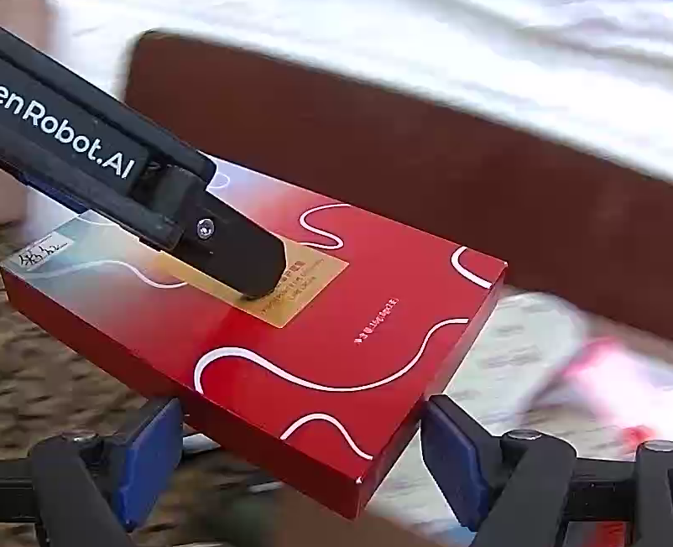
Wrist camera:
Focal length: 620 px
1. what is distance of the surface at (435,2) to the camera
approximately 0.459 m
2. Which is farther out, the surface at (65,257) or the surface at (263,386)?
the surface at (65,257)
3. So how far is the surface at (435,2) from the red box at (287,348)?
approximately 0.405 m
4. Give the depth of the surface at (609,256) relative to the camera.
approximately 0.430 m
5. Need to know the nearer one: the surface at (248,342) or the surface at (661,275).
the surface at (248,342)
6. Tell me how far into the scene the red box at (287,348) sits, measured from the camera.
approximately 0.139 m
